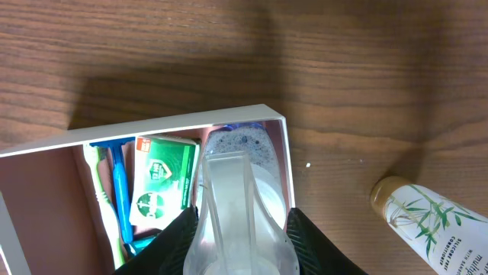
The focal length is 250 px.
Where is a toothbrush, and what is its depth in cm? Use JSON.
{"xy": [90, 151], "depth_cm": 21.7}
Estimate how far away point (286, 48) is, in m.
0.229
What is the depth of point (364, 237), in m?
0.275
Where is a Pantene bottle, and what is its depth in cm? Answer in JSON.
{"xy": [441, 228], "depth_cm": 18.1}
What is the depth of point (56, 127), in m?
0.233
